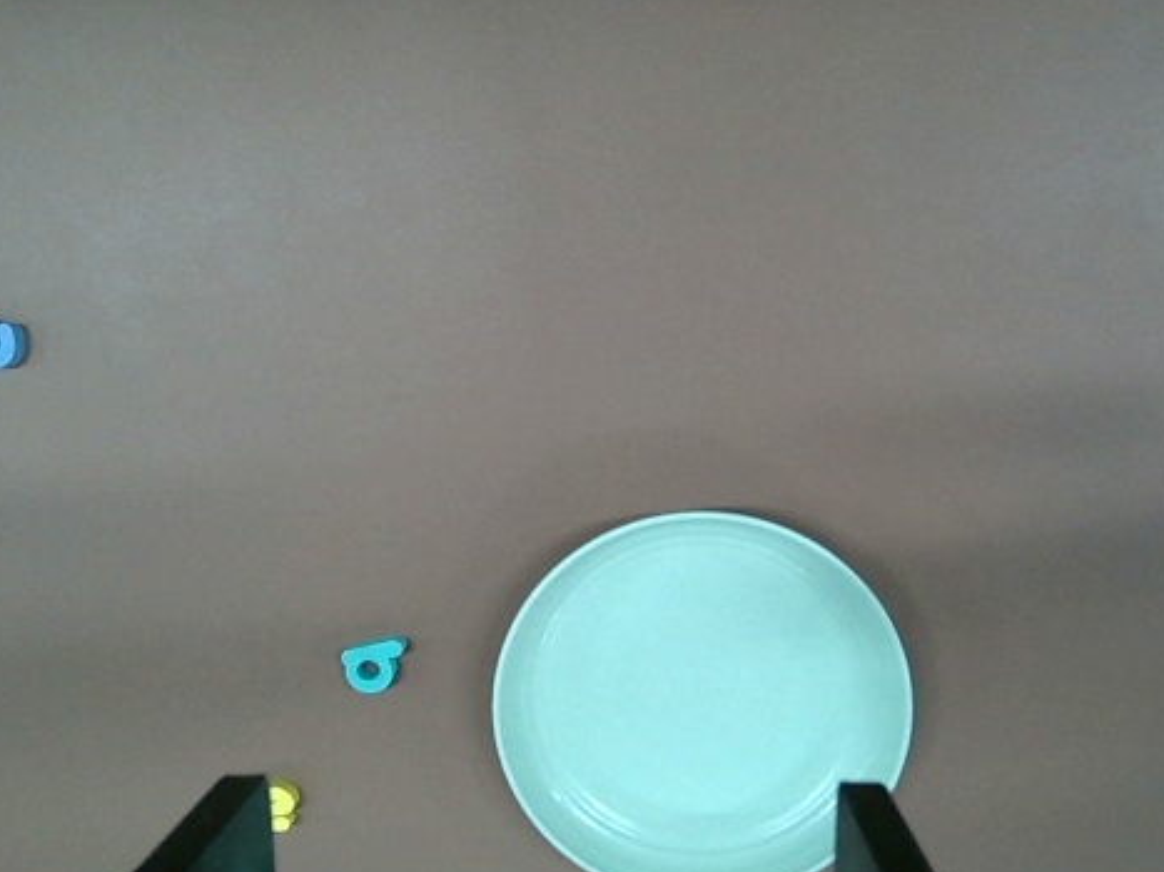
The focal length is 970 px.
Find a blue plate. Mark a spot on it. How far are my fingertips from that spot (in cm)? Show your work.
Where the fingertips would meet: pixel (563, 803), depth ≈ 16.4 cm
Blue plate: pixel (701, 671), depth ≈ 47.5 cm
Ahead = object depth - fingertip depth = 47.5 - 16.4 = 31.1 cm
Right of the fingertips ≈ 4.8 cm
Down from the fingertips ≈ 4.8 cm
Total distance = √(ahead² + right² + down²) = √(31.1² + 4.8² + 4.8²) = 31.8 cm
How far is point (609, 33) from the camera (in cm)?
43.0
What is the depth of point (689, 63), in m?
0.43
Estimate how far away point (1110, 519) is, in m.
0.46
